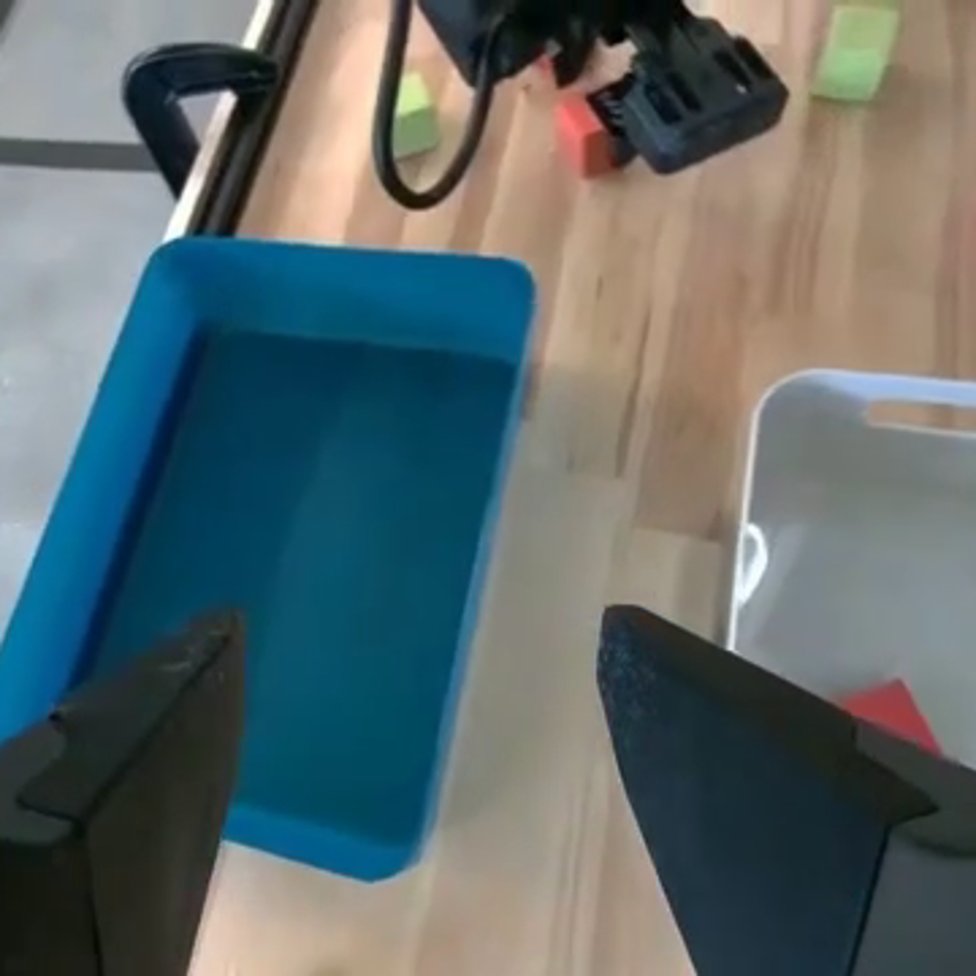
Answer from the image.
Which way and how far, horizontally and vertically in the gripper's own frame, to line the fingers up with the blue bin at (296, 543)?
Left: 1.6 inches, down: 4.2 inches.

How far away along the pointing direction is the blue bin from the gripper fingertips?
11.3 inches.

